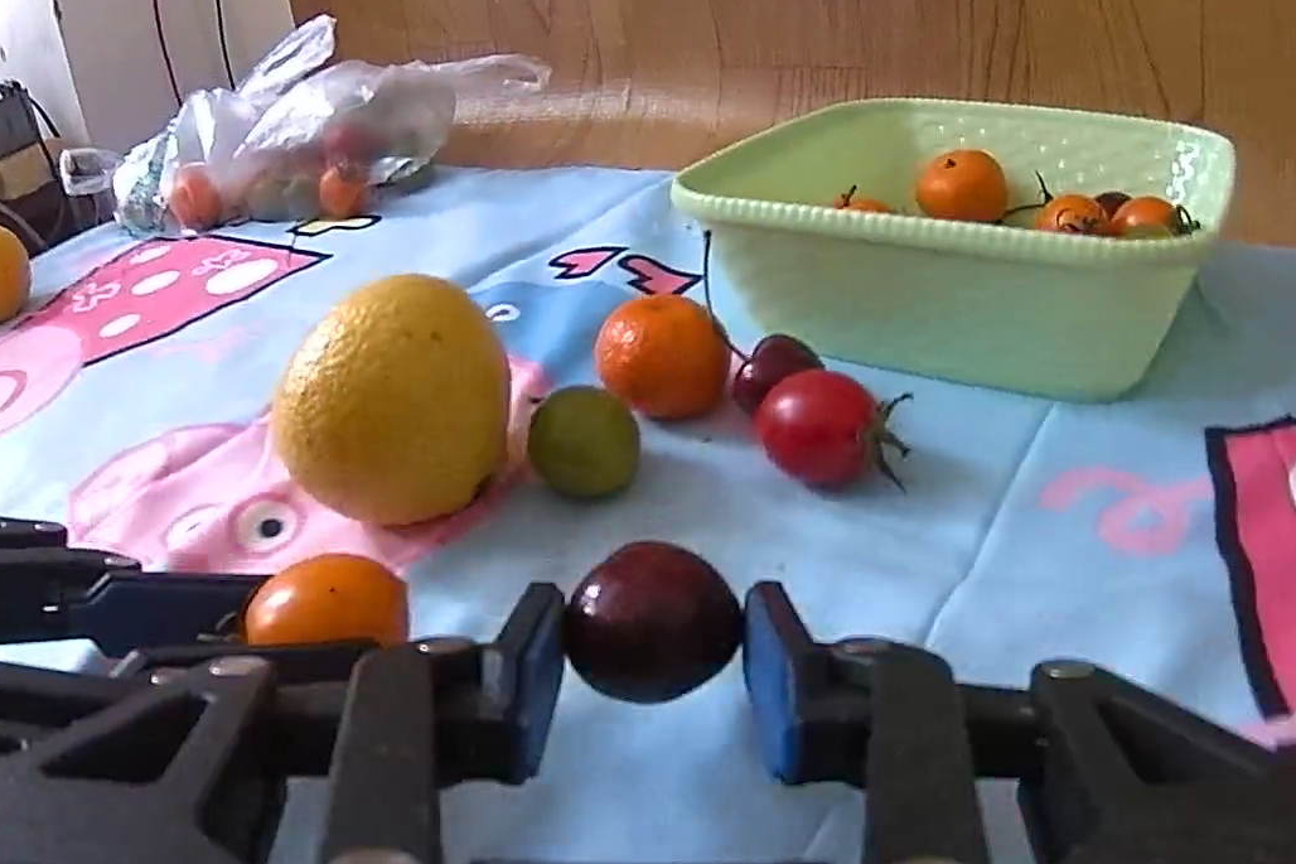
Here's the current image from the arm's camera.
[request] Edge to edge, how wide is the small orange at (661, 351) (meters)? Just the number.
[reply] 0.038
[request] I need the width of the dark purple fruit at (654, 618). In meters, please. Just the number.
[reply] 0.025
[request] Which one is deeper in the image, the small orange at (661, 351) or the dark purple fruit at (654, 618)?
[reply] small orange
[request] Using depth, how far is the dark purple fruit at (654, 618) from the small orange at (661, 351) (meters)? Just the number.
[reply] 0.136
